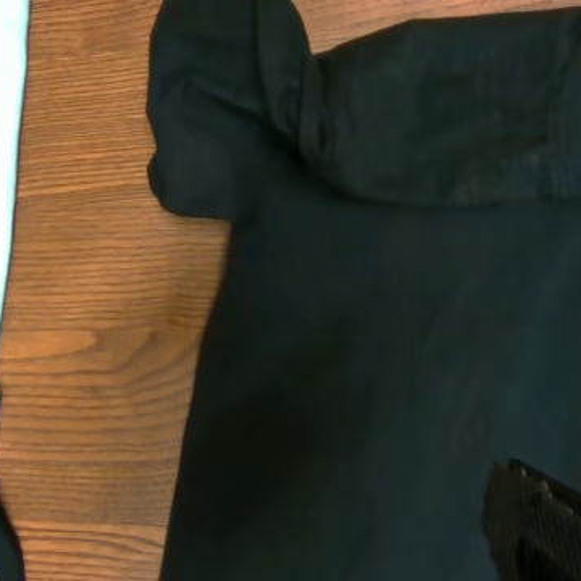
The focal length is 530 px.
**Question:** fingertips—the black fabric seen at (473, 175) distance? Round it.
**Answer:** 26cm

